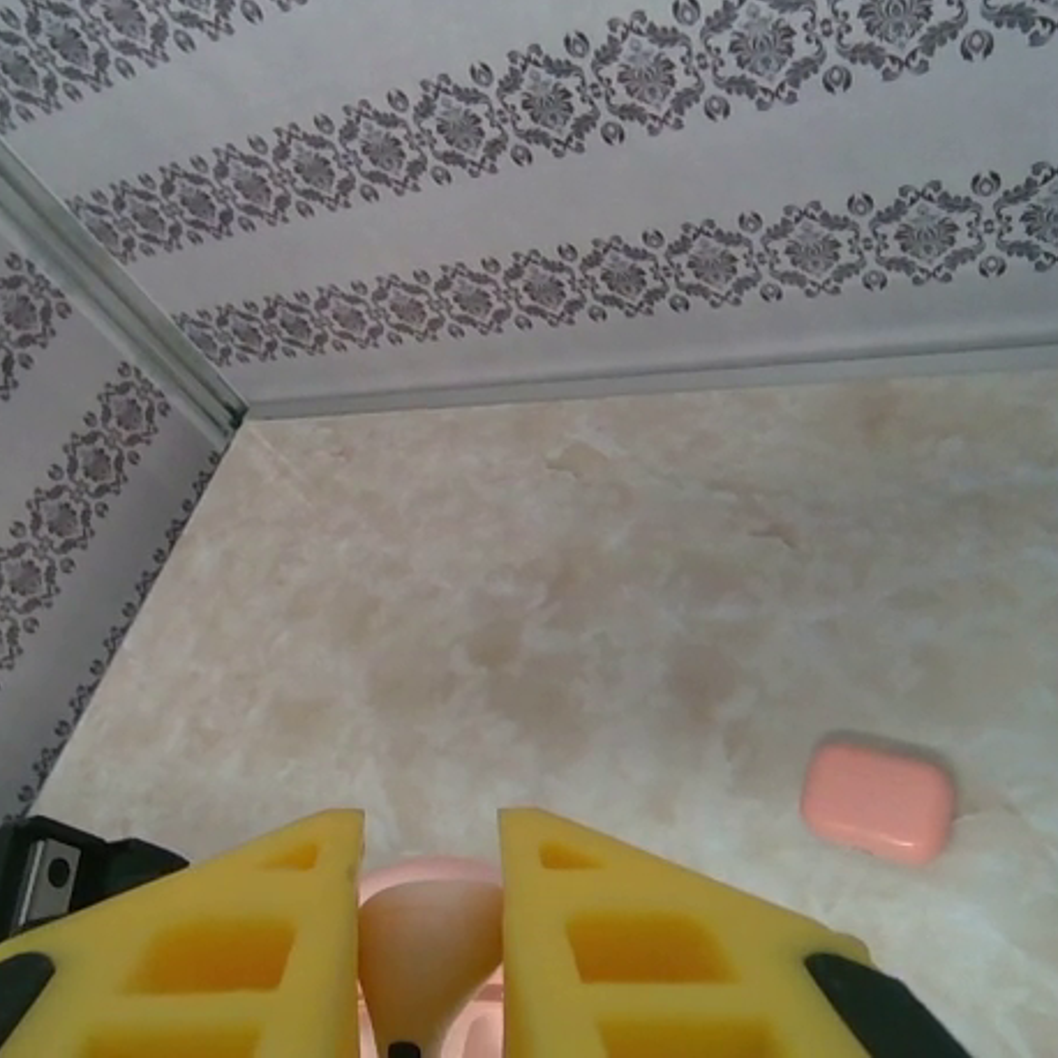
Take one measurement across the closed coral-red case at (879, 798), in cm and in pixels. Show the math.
Actual size: about 4.3 cm
Edges: (867, 850), (891, 754)
Size in pixels = sqrt((891 - 867)^2 + (850 - 754)^2) = 99 px
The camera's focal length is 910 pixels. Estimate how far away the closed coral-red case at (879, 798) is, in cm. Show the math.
Depth = focal length * actual size / size in pixels = 910 * 4.3 / 99 = 39.5 cm
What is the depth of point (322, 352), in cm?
79.6
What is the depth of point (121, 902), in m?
0.072
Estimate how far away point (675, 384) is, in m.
0.629
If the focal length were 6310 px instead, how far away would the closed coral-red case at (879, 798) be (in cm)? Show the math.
Depth = focal length * actual size / size in pixels = 6310 * 4.3 / 99 = 274.1 cm
